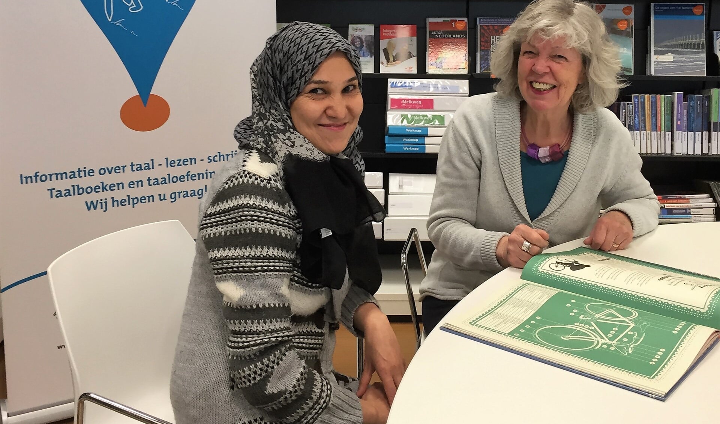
[request] Is the gap between the camera and the white storage box at (409,205) smaller than 2 metres? Write 1 for yes and 0 for no.
[reply] 0
[request] Tell me the distance from the viewpoint to the book cover with text 'beter nederlands' at (447,45).
[reply] 3.40 metres
[request] I'd like the distance from the camera to the purple beaded necklace.
[reply] 2.33 metres
[request] camera-to-surface at (377,138) minus camera-to-surface at (110,6)?
[reply] 0.93 metres
[request] distance from camera to the surface at (448,165)?
[reply] 2.37 metres
[request] How far is the surface at (158,237) from me, looking through this camera?
[reply] 2.12 metres
